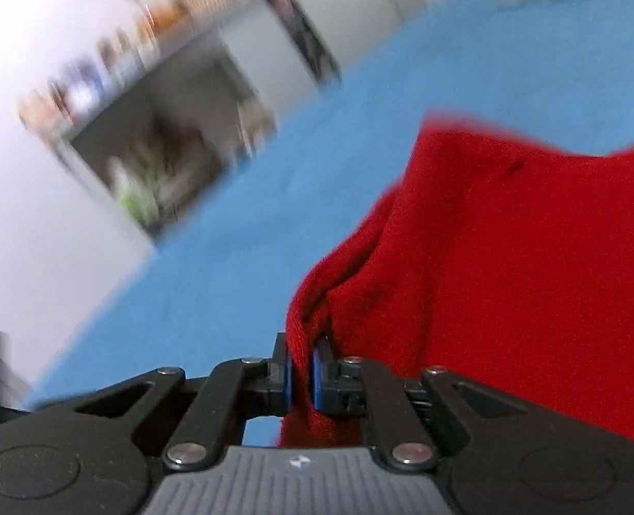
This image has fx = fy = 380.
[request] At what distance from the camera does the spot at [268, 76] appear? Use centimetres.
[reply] Somewhere near 107.9 cm.
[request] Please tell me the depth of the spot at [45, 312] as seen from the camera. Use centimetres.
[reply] Depth: 113.7 cm.
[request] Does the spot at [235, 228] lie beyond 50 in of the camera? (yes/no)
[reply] no
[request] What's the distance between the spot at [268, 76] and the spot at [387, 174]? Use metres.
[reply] My estimate is 0.788 m.
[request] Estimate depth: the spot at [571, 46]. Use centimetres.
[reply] Somewhere near 51.0 cm.
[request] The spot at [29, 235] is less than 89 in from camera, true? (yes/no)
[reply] yes
